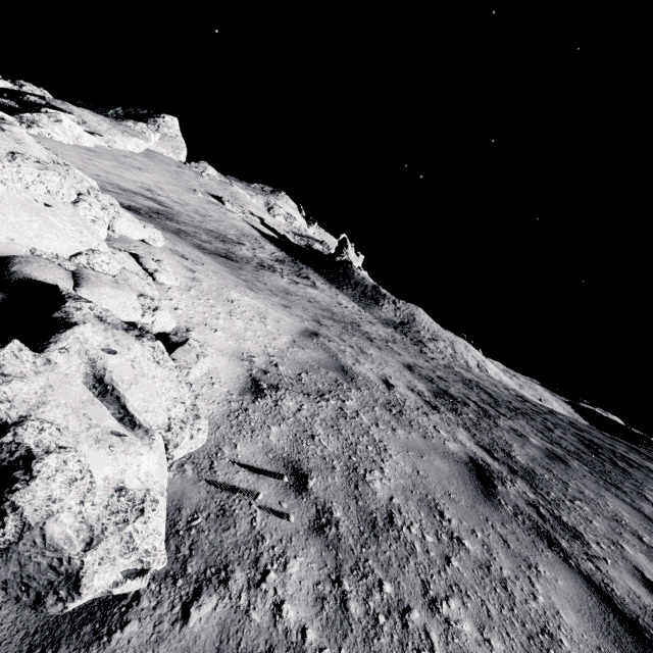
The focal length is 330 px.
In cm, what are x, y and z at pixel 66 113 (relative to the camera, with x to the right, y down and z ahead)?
(-2244, -1839, 2822)

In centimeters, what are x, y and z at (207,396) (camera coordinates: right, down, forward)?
(-111, 66, 306)

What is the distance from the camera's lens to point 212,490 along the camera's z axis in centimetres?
216

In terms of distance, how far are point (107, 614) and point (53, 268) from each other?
7.68 feet

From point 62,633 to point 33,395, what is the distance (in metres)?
0.96

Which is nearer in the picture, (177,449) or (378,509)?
(177,449)

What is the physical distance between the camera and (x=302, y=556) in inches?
78.7

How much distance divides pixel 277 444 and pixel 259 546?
1.02m

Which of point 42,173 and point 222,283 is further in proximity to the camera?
point 222,283

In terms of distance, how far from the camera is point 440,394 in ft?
26.5

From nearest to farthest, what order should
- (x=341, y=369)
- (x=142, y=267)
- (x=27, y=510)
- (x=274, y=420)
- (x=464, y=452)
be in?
(x=27, y=510), (x=274, y=420), (x=142, y=267), (x=464, y=452), (x=341, y=369)

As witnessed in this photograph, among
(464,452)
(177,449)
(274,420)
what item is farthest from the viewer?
(464,452)

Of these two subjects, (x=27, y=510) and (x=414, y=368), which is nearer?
(x=27, y=510)

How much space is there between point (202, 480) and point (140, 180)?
2927 centimetres

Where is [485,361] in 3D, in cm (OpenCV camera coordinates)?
(1487, 330, 3061)

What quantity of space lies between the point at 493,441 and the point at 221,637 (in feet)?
19.5

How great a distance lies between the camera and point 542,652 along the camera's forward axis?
6.94 feet

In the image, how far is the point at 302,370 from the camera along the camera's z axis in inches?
191

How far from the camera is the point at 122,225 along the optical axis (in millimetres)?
4070

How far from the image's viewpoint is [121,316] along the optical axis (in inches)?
107

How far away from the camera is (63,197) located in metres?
2.91

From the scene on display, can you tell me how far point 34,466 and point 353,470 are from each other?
2.40 metres

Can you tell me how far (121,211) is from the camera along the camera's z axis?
4.12 m
